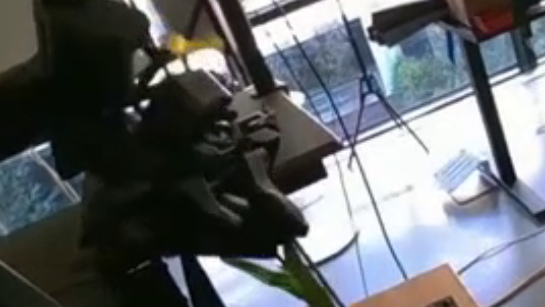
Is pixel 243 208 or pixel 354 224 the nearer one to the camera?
pixel 243 208

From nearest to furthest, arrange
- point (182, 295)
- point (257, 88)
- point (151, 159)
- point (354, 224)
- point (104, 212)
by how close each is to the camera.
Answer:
point (104, 212), point (151, 159), point (182, 295), point (257, 88), point (354, 224)

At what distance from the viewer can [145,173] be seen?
1.621 feet

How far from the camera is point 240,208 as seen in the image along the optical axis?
1.710 ft

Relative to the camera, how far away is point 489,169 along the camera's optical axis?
116.09 inches

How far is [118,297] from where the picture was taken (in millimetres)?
1096

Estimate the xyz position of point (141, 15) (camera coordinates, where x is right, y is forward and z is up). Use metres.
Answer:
(-0.089, 0.512, 0.096)

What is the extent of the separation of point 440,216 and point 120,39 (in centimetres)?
250.9

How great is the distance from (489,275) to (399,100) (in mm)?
1612

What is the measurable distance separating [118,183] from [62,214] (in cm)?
109.1

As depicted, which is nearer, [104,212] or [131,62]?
[104,212]

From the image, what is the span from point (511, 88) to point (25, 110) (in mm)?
3694

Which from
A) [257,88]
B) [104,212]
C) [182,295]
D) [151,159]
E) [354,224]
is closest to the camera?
[104,212]

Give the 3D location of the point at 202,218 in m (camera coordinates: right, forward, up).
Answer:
(-0.045, 0.465, -0.045)

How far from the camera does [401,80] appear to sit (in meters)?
3.694

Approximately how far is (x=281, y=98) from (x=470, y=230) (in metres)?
1.457

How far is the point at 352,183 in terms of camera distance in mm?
3452

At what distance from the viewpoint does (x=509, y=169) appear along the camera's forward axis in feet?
9.128

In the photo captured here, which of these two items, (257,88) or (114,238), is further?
(257,88)

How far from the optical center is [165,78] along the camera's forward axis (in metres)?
0.491

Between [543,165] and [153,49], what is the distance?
2.697 m

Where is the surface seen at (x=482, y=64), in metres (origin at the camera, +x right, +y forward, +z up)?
(0.847, 2.610, 0.366)

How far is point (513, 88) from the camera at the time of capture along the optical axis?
3.831 m
